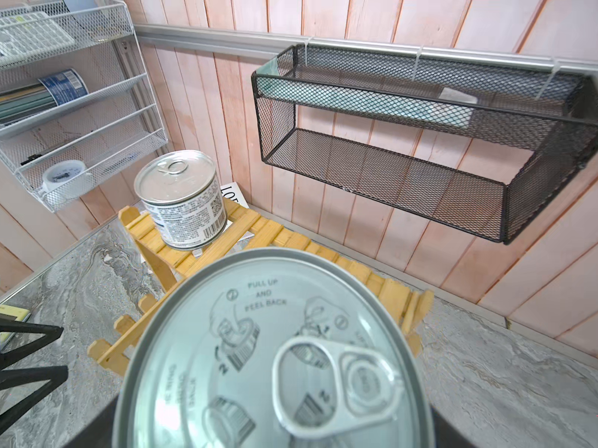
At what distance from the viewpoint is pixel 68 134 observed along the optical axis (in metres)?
0.515

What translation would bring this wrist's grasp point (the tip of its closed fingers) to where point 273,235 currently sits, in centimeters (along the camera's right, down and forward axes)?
(-1.8, -3.9, 17.1)

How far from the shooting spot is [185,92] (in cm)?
60.9

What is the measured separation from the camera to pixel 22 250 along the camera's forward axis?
20.02 inches

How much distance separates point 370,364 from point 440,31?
400mm

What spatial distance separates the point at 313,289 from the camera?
0.082m

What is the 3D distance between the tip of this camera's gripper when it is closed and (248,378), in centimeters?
3.1

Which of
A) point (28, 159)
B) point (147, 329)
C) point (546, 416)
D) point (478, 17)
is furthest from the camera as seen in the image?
point (28, 159)

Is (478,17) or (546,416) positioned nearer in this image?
(478,17)

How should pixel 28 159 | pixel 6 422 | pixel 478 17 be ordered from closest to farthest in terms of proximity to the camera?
pixel 6 422
pixel 478 17
pixel 28 159

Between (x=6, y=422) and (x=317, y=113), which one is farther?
(x=317, y=113)

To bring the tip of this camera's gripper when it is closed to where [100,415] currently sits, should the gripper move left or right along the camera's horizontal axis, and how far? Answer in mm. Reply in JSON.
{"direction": "left", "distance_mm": 40}

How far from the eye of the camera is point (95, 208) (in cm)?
62.3

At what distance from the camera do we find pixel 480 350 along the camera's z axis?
1.568 feet

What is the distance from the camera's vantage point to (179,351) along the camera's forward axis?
0.069 metres

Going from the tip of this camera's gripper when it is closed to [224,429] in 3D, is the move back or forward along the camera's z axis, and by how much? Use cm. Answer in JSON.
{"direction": "back", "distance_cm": 3.5}

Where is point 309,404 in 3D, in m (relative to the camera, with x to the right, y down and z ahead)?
(0.002, 0.042, 0.064)

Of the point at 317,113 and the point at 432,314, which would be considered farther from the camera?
the point at 432,314

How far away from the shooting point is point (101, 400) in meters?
0.387

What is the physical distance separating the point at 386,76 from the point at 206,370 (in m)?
0.406

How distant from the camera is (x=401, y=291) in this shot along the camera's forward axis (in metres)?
0.232

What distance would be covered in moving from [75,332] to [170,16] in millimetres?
637

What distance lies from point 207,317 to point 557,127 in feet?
0.997

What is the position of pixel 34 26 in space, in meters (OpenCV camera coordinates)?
(-0.456, -0.319, 0.375)

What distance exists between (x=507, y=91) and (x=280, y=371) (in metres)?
0.385

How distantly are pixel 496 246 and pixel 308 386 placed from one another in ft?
1.665

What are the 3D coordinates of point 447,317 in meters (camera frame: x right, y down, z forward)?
(0.278, 0.166, 0.515)
